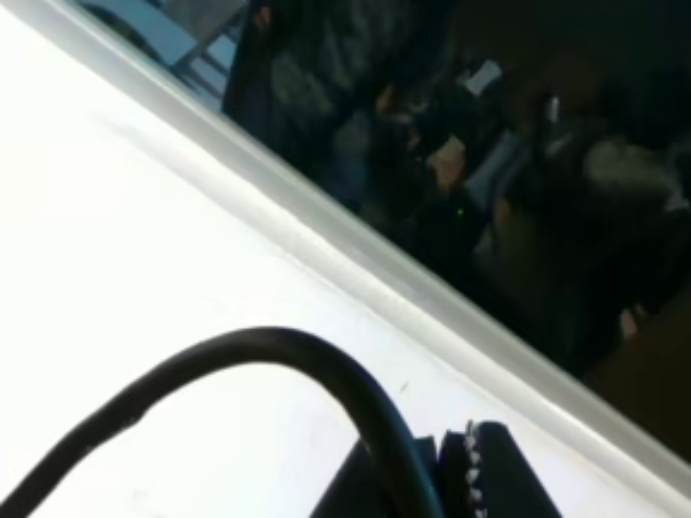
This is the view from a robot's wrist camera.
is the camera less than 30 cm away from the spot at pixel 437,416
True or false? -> false
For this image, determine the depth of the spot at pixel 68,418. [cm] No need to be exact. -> 51 cm
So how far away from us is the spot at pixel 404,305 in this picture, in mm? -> 493 mm
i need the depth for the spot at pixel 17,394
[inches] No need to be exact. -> 20 in
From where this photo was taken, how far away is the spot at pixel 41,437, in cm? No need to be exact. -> 51 cm
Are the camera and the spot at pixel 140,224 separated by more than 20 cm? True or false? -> true
